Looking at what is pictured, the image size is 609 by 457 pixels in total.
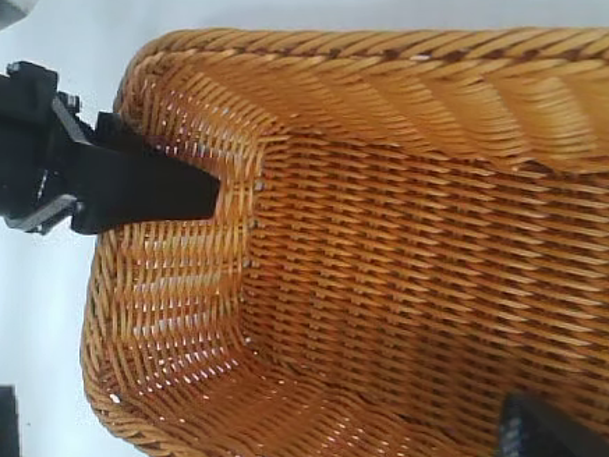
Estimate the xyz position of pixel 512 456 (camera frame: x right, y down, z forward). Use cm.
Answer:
(3.3, 3.7, 11.6)

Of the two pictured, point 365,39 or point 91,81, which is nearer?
point 365,39

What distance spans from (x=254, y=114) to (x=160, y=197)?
0.073m

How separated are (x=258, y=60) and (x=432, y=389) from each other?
0.158m

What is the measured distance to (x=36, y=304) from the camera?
0.519 meters

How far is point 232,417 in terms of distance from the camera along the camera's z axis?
1.065ft

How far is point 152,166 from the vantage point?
0.306 meters

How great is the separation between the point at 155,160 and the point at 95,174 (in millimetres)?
32

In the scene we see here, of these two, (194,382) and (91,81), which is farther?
(91,81)

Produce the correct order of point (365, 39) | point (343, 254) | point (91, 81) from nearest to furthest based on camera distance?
point (365, 39), point (343, 254), point (91, 81)

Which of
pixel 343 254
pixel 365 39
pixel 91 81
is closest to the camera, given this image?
pixel 365 39

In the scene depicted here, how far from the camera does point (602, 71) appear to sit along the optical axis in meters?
0.206

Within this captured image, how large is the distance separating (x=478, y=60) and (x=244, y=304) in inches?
7.87

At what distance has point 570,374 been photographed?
280 millimetres

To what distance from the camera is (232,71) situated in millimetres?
305

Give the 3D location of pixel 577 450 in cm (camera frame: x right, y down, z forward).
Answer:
(3.7, 3.0, 10.0)

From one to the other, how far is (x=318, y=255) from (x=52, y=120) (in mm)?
141

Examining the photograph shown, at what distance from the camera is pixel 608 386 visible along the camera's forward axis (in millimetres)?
272

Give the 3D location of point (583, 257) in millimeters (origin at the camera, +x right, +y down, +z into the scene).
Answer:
(106, 11, 281)

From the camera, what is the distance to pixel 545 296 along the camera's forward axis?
29.0 centimetres

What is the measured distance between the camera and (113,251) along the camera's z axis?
1.081 feet

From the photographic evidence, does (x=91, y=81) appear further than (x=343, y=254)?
Yes

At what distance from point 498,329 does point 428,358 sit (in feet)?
0.111
